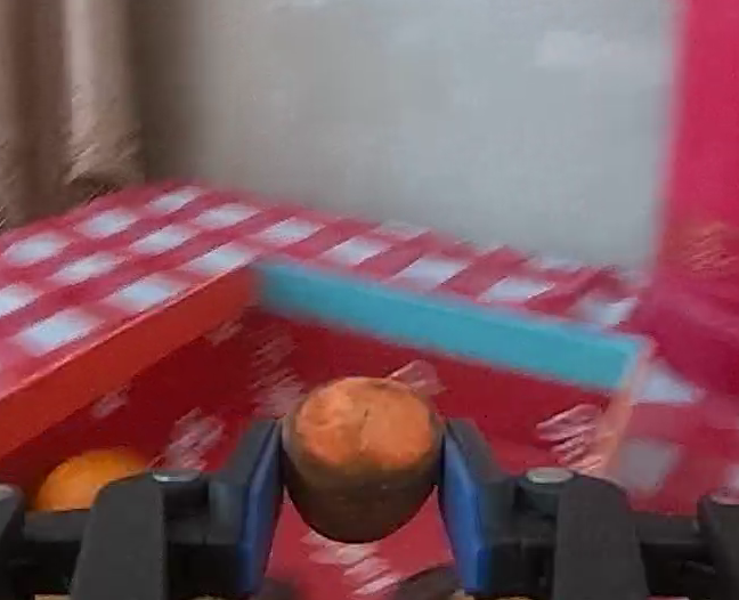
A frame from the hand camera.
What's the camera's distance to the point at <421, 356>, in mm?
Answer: 327 millimeters
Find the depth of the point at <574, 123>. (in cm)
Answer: 50.6 centimeters
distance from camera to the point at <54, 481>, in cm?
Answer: 24.3 centimeters
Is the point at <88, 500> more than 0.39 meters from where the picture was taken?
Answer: No
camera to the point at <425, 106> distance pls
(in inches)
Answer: 22.1 inches
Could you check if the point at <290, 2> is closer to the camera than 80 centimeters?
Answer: Yes
